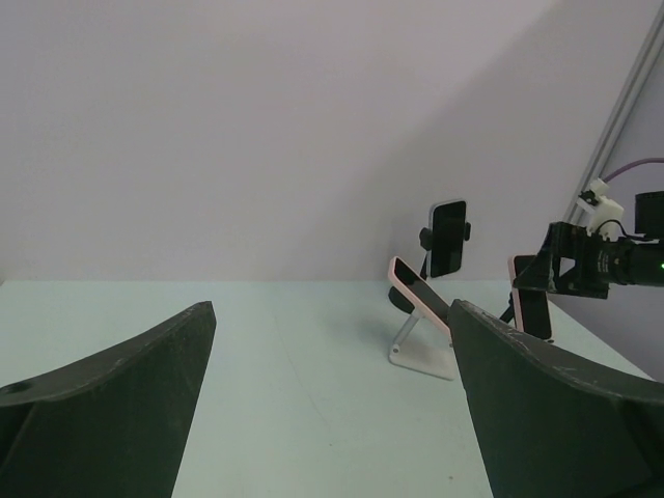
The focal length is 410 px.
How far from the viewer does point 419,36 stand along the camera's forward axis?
67.6cm

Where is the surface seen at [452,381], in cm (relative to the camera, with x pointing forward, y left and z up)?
(64.3, -18.7, -20.5)

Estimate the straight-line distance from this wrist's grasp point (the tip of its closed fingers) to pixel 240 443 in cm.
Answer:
39.9

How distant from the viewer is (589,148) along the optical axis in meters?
0.910

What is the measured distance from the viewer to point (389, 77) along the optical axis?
0.692 meters

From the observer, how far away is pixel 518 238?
97.2cm

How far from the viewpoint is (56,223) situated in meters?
0.636

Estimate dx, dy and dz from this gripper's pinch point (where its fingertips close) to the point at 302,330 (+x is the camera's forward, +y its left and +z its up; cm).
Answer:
(53.6, 5.4, -11.4)

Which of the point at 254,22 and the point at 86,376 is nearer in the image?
the point at 86,376

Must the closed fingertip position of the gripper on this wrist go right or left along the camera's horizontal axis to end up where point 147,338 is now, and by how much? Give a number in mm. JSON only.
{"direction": "left", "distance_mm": 47}

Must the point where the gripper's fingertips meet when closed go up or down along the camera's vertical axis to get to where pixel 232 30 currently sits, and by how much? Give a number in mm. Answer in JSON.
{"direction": "up", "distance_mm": 342}

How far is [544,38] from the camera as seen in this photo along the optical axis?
0.748 metres

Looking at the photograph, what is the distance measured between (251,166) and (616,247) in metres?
0.559

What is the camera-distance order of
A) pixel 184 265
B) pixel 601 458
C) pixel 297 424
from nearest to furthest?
pixel 601 458 → pixel 297 424 → pixel 184 265

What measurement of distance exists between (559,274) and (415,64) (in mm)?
419

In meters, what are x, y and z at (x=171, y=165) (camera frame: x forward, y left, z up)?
(0.649, 0.264, 0.140)

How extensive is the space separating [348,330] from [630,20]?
813 mm

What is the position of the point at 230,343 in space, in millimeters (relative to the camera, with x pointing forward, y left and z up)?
(622, 161, -141)

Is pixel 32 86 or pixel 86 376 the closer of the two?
pixel 86 376

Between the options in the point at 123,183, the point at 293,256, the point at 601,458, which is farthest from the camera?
the point at 293,256

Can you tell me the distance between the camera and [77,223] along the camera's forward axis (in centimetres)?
64.5

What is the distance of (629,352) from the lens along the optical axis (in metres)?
0.867

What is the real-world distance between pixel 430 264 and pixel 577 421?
27.21 inches

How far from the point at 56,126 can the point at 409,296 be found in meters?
0.564

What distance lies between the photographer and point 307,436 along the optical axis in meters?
0.499

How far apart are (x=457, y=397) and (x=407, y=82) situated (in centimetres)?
52.9

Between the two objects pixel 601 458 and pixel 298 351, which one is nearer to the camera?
pixel 601 458
